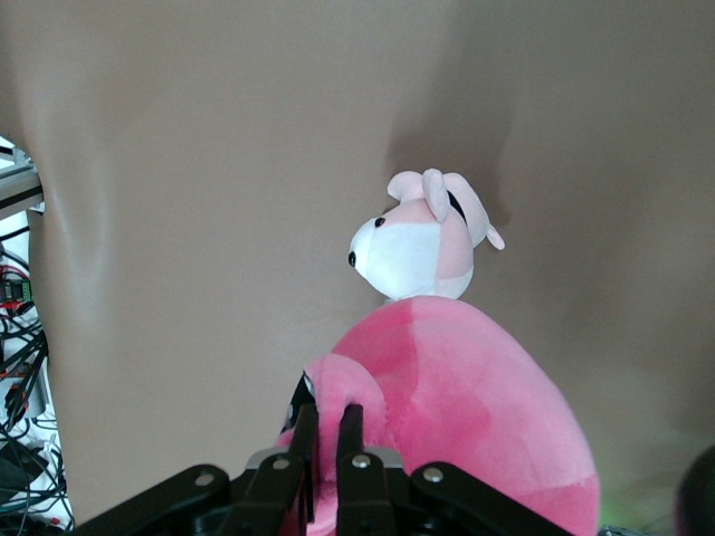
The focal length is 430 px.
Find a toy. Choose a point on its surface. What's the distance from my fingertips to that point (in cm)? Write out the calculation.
Where the fingertips would meet: pixel (331, 427), depth: about 16.4 cm
Toy: pixel (416, 250), depth: about 37.5 cm
Ahead = object depth - fingertip depth = 37.5 - 16.4 = 21.1 cm
Right of the fingertips: about 5.9 cm
Down from the fingertips: about -7.6 cm
Total distance = sqrt(ahead^2 + right^2 + down^2) = sqrt(21.1^2 + 5.9^2 + (-7.6)^2) = 23.2 cm
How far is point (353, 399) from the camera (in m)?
0.15
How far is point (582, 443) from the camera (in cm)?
15.8
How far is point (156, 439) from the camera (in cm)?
74.6
